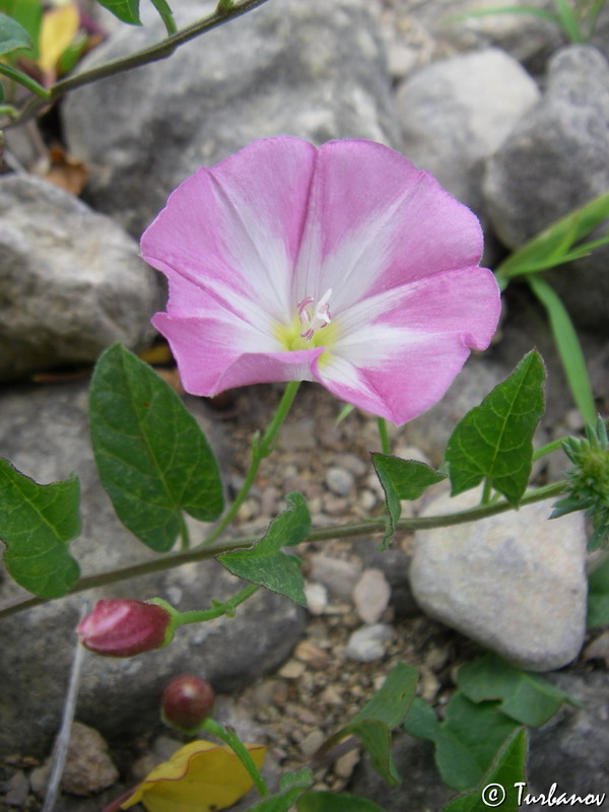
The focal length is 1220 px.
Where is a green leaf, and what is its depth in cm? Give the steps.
Pixel: (150, 450)
Endpoints: (110, 348), (181, 527)
Size in pixels = √((181 − 110)² + (527 − 348)²) = 193 px
Actual size ≈ 1.7 cm
Depth = focal length × actual size / size in pixels = 1220 × 1.7 / 193 = 10.7 cm
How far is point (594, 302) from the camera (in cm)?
14.5
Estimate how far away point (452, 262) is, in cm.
9.8
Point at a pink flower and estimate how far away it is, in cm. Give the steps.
Pixel: (321, 276)
Endpoints: (141, 243), (497, 307)
Size in pixels = √((497 − 141)² + (307 − 243)²) = 362 px
Actual size ≈ 2.9 cm
Depth = focal length × actual size / size in pixels = 1220 × 2.9 / 362 = 9.8 cm
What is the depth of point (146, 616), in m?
0.100
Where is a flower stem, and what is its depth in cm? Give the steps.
Pixel: (256, 458)
Endpoints: (205, 545), (298, 381)
Size in pixels = √((298 − 205)² + (545 − 381)²) = 189 px
Actual size ≈ 1.6 cm
Depth = focal length × actual size / size in pixels = 1220 × 1.6 / 189 = 10.3 cm
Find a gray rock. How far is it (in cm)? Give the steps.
Pixel: (508, 580)
Endpoints: (418, 531), (585, 626)
Size in pixels = √((585 − 418)² + (626 − 531)²) = 192 px
Actual size ≈ 1.9 cm
Depth = focal length × actual size / size in pixels = 1220 × 1.9 / 192 = 12.1 cm
